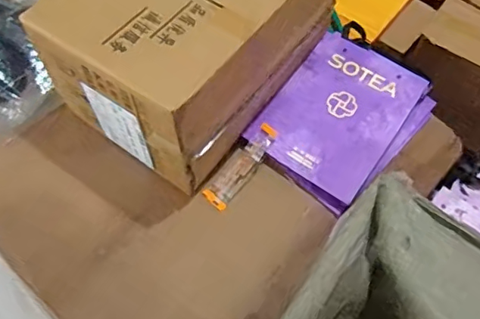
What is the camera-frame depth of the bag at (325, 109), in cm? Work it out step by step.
Edges: (387, 58), (292, 175)
Actual size across the view: about 25.4 cm
Size in pixels = sqrt((387 - 292)^2 + (175 - 58)^2) = 151 px
Focal length: about 520 px
Distance from the camera = focal length * actual size / size in pixels = 520 * 25.4 / 151 = 87.5 cm
